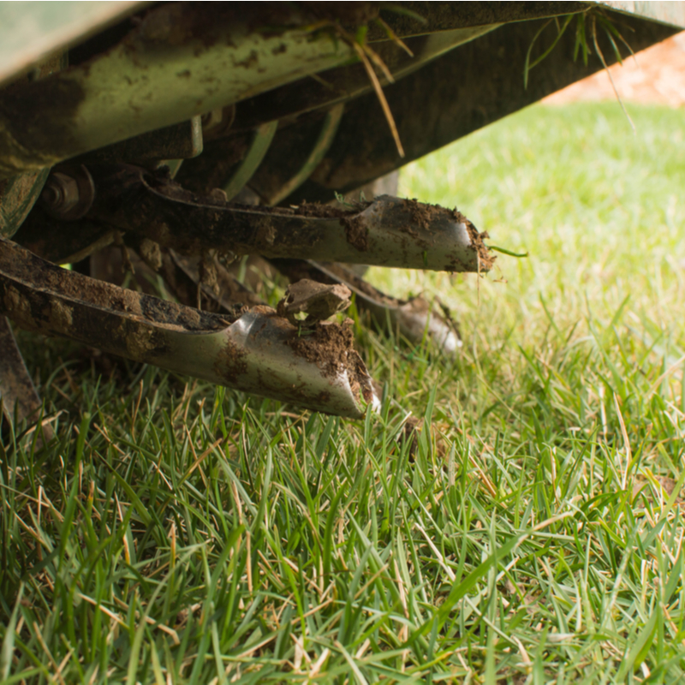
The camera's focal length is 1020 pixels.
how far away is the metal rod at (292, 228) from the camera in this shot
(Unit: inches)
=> 15.1 in or so.
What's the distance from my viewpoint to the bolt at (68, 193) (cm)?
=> 39.9 cm or so.
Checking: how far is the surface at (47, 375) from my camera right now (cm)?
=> I'd estimate 51.0 cm.
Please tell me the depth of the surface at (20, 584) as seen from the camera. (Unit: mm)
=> It's about 324 mm away.
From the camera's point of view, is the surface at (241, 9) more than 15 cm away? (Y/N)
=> Y.
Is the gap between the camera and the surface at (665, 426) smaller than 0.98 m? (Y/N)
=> Y.
